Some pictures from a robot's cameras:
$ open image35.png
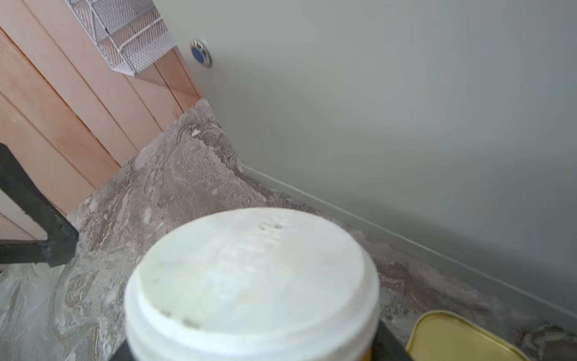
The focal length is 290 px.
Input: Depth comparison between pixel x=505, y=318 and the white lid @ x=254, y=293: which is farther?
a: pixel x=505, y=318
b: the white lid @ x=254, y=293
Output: a
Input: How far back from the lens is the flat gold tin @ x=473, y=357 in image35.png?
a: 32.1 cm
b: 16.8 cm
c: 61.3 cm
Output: b
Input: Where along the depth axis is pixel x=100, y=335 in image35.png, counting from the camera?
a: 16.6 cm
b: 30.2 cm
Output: b
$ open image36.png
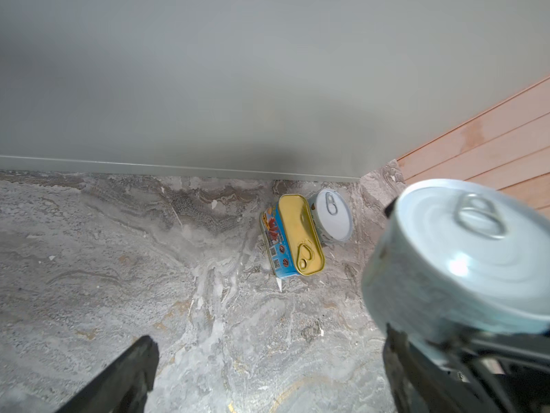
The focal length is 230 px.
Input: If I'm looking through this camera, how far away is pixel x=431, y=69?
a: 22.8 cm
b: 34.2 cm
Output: a
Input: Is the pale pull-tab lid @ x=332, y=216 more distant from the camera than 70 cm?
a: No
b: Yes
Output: a
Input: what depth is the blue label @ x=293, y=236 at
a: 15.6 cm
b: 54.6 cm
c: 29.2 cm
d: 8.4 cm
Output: c
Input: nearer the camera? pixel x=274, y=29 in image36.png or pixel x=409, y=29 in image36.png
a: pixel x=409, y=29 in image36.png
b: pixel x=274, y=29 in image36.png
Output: b
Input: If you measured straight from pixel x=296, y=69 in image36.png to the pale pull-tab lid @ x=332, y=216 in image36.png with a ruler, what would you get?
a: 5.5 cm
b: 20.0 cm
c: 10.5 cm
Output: b
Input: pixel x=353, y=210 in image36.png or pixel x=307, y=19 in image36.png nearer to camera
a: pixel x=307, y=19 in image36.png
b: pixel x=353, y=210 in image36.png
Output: a
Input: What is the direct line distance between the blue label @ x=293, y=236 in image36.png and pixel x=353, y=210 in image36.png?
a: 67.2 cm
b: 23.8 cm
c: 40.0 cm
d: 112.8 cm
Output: b
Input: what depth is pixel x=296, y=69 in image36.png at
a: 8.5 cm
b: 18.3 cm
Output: b
